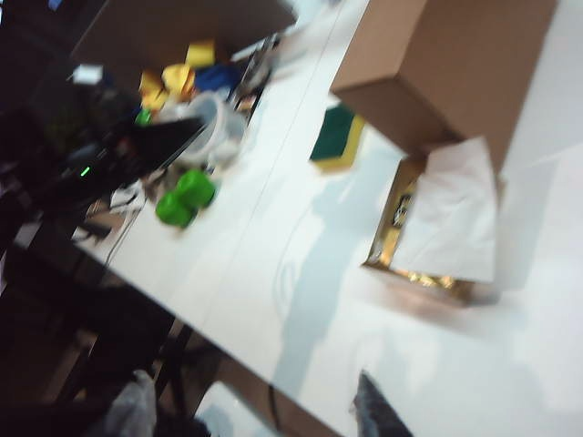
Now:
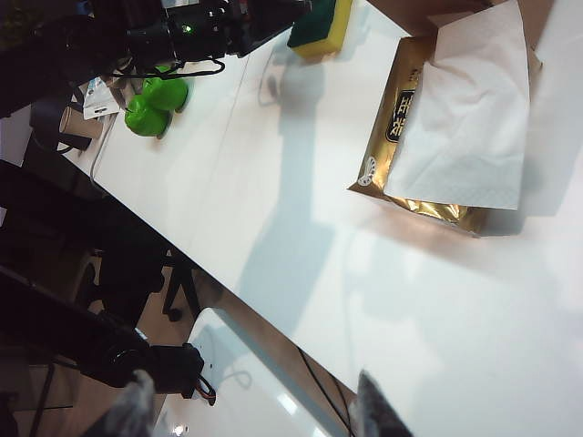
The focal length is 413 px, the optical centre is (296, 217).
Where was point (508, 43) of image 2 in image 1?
[478, 164]
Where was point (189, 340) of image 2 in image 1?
[197, 417]
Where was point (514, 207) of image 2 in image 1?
[491, 279]
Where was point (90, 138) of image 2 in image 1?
[109, 230]
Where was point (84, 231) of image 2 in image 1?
[82, 320]
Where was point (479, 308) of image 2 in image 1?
[468, 366]
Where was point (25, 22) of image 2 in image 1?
[69, 126]
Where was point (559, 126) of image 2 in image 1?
[520, 224]
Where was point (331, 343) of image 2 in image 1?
[340, 407]
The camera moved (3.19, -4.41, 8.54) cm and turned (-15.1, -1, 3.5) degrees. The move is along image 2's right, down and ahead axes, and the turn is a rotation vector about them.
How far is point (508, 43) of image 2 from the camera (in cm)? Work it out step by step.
In image 1: (478, 164)
Lens distortion: small
With the camera's turn undone = (478, 164) rotated by (15.1, 1, -3.5) degrees = (494, 33)
Disparity in x = 494 - 508 = -14 px
Pixels from centre = 494 - 296 = 198 px
Depth = (focal length * move right - pixels from centre * move ahead) / disparity = (413 * 3.19 - 198 * 8.54) / (-14) = (1317.47 - 1690.92) / (-14) = -373.45 / (-14) = 26.7 cm
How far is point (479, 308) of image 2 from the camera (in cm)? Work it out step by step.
In image 1: (468, 366)
Lens distortion: small
With the camera's turn undone = (468, 366) rotated by (15.1, 1, -3.5) degrees = (472, 242)
Disparity in y = 242 - 308 = -66 px
Pixels from centre = 242 - 217 = 25 px
Depth = (focal length * move down - pixels from centre * move ahead) / disparity = (413 * (-4.41) - 25 * 8.54) / (-66) = (-1821.33 - 213.5) / (-66) = -2034.83 / (-66) = 30.8 cm
